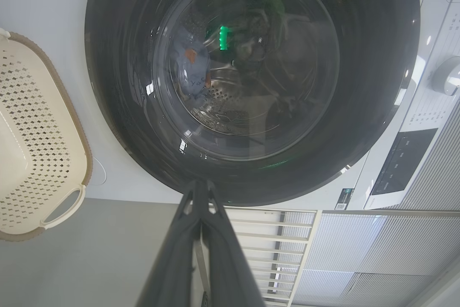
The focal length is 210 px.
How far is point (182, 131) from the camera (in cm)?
40.0
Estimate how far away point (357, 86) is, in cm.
28.3
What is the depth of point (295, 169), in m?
0.369
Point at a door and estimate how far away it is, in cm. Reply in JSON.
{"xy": [126, 107], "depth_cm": 34.0}
